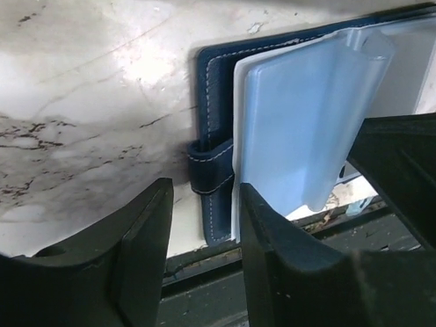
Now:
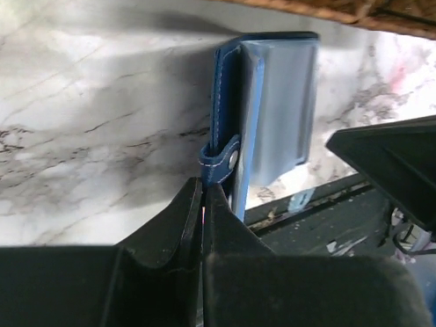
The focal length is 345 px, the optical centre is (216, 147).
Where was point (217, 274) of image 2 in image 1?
on the gripper
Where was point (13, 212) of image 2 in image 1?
[46, 218]
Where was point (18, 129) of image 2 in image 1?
[58, 122]
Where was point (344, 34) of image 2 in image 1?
out of view
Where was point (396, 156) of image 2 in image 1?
moved
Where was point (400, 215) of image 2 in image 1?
out of view
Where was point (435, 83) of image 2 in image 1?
out of view
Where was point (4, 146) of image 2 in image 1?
[39, 142]
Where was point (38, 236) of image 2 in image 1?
hidden
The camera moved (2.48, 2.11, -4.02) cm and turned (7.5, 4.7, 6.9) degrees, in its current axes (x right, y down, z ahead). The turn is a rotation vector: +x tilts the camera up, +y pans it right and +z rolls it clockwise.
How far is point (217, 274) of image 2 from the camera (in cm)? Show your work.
Same point in image 1: it moves with the camera, so can't triangulate
Estimated depth ~ 3.2 cm
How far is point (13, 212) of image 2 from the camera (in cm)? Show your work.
Same point in image 1: (46, 218)
Lens distortion: small
With the camera's turn undone = (46, 218) rotated by (-7.5, -4.7, -6.9) degrees = (15, 295)
Shift in y = 295 - 212 = 83 px
Pixels from centre = 295 - 147 = 148 px
Depth = (focal length * move down - pixels from centre * move ahead) / shift = (345 * 2.11 - 148 * (-4.02)) / 83 = (727.95 - (-594.96)) / 83 = 1322.91 / 83 = 15.9 cm
